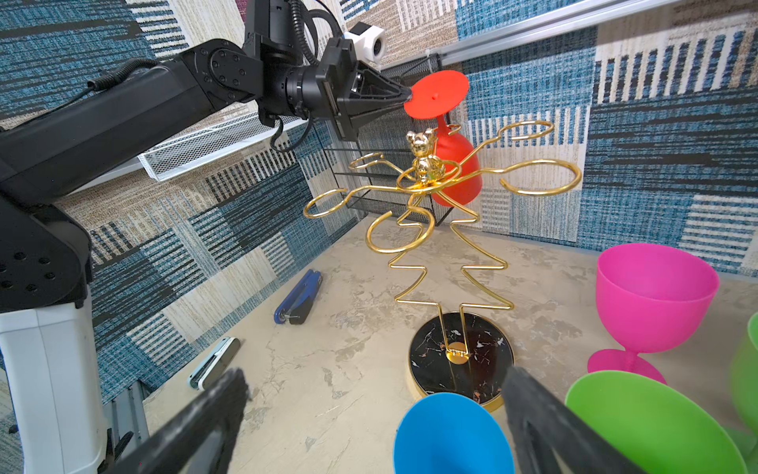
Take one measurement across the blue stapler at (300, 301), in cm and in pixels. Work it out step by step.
Real size: about 13.0 cm
Edge pixels: (286, 320), (321, 276)
Size in pixels = sqrt((321 - 286)^2 + (320 - 276)^2) = 56 px
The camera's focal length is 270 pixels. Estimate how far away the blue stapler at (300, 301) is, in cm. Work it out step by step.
Depth = focal length * real size / size in pixels = 270 * 13.0 / 56 = 62.7 cm
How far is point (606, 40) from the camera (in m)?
0.393
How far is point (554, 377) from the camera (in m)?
0.363
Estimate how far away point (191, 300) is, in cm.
65.0
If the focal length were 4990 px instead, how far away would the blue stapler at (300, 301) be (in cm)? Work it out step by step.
Depth = focal length * real size / size in pixels = 4990 * 13.0 / 56 = 1158.4 cm
